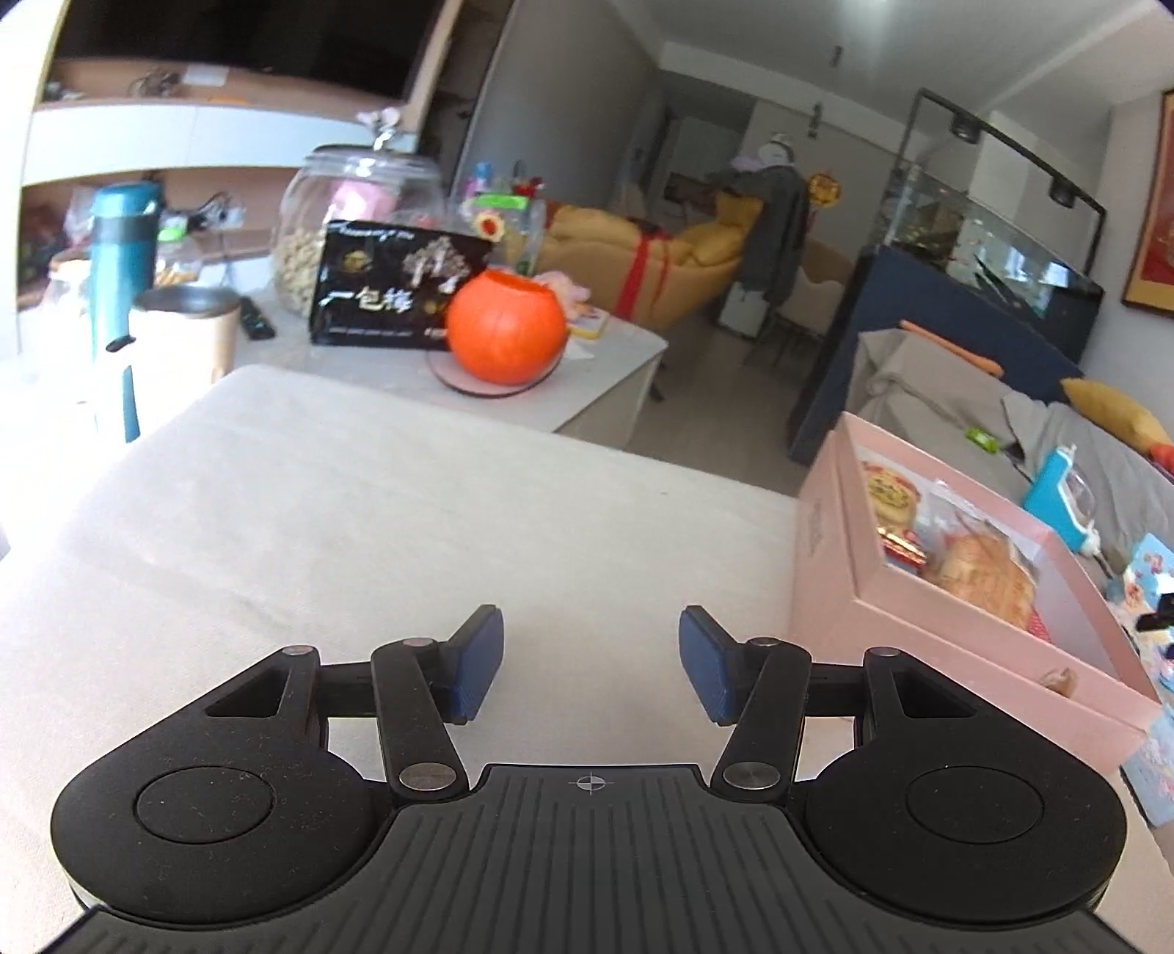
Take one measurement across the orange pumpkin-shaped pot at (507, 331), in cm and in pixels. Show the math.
Real span ~ 15.3 cm
Edges: (450, 303), (560, 355)
Span in pixels = sqrt((560 - 450)**2 + (355 - 303)**2) = 122 px
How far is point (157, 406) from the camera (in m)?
0.309
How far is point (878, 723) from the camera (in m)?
0.068
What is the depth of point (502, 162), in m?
3.082
